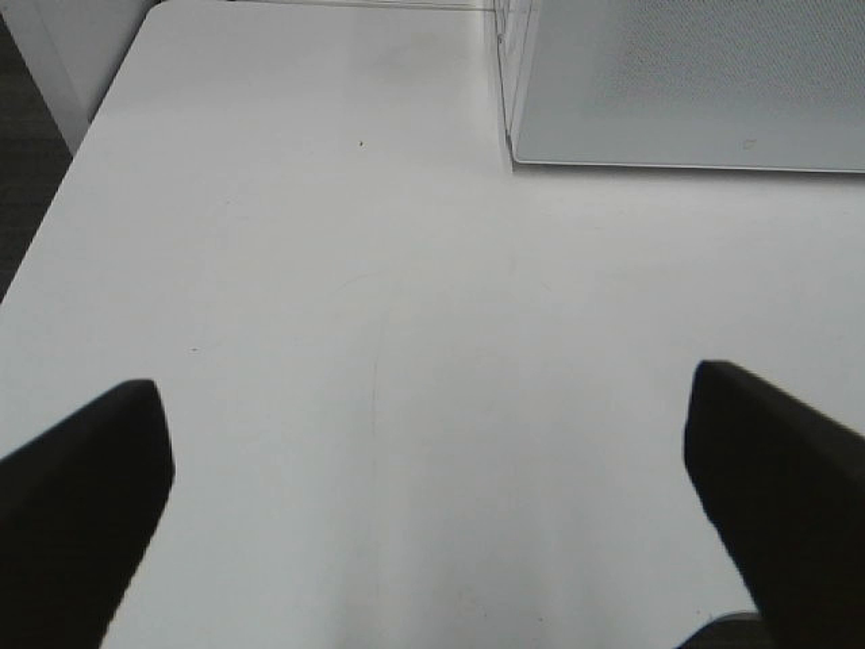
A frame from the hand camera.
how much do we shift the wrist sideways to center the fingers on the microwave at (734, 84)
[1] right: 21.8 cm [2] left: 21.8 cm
[1] right: 21.8 cm
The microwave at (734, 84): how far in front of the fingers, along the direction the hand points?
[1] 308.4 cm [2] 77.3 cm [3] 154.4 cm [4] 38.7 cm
[4] 38.7 cm
